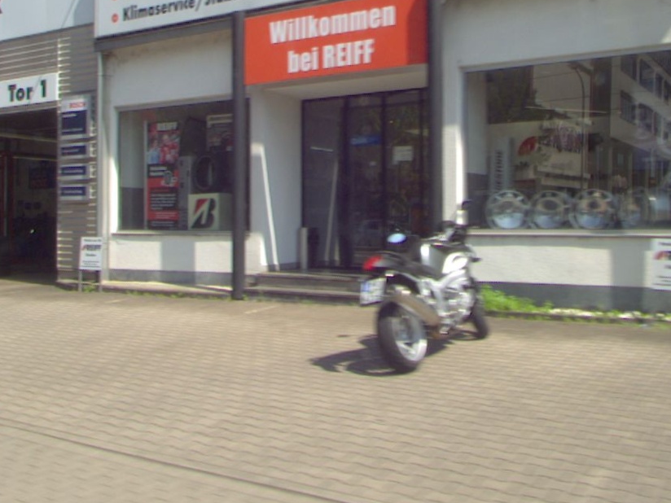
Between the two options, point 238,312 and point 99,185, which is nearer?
point 238,312

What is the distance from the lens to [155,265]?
12.6m

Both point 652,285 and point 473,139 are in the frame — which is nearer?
point 652,285

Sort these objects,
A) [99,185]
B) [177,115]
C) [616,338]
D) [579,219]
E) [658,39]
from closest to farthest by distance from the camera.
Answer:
[616,338] → [658,39] → [579,219] → [99,185] → [177,115]

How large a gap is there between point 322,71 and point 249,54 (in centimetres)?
124

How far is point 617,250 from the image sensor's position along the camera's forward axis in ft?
29.7

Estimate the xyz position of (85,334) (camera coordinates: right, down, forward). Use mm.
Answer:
(-2712, 859, 8589)

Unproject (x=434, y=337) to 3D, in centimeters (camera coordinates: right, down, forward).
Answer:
(96, 80, 799)

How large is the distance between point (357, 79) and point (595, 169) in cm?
1060

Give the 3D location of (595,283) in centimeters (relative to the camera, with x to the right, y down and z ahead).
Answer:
(293, 34, 922)

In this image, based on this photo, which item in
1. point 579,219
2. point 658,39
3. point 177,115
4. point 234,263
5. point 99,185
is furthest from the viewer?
point 177,115

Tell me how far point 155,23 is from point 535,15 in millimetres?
5833

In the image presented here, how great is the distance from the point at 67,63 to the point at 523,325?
8950mm

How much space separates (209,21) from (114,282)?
166 inches

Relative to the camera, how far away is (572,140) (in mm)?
16626

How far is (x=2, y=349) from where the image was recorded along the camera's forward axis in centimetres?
781

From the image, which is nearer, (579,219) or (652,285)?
(652,285)

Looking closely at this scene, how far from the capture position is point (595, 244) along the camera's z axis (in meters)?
9.18

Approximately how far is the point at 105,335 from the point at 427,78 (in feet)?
17.3

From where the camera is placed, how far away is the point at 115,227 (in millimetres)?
13076

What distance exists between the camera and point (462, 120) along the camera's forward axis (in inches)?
393

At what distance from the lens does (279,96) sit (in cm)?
1178

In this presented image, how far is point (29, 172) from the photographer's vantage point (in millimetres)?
27850
